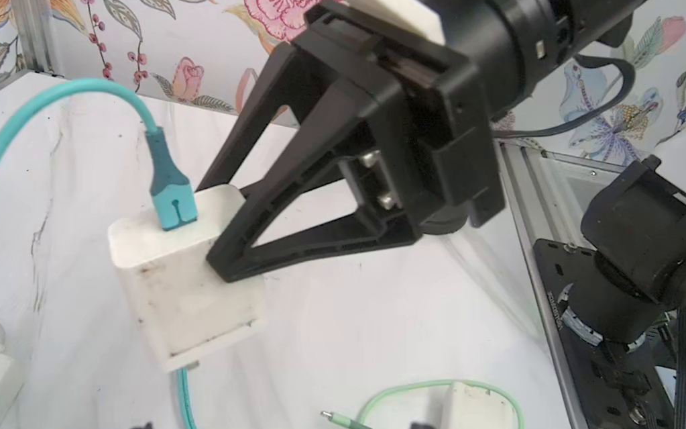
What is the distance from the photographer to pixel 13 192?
0.44 m

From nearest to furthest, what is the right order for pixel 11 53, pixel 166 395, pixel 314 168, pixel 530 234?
pixel 314 168 → pixel 166 395 → pixel 530 234 → pixel 11 53

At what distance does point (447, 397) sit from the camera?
0.36 metres

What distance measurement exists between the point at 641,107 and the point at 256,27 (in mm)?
540

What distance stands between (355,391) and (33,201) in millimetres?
366

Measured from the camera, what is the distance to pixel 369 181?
0.16 meters

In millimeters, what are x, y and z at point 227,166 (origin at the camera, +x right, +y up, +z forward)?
(-47, 18, 177)

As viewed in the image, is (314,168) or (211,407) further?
(211,407)

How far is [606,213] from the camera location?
0.39 meters

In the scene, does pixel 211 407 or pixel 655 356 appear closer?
pixel 211 407

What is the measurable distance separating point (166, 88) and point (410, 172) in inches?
26.07

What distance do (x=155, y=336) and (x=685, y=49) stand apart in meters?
0.71

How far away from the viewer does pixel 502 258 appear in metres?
0.51

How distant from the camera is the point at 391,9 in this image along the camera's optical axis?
5.47 inches

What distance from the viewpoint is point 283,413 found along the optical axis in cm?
33.4

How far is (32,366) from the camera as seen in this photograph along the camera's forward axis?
1.034 ft

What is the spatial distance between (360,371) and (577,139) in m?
0.51

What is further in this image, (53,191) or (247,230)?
(53,191)

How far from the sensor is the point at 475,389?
353 millimetres

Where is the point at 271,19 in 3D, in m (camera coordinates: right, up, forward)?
(-0.105, 0.262, 0.632)

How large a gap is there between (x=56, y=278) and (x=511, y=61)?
1.279ft

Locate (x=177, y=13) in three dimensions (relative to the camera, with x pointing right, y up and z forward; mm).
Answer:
(-247, 280, 635)

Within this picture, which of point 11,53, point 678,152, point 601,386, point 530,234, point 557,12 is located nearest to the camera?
point 557,12
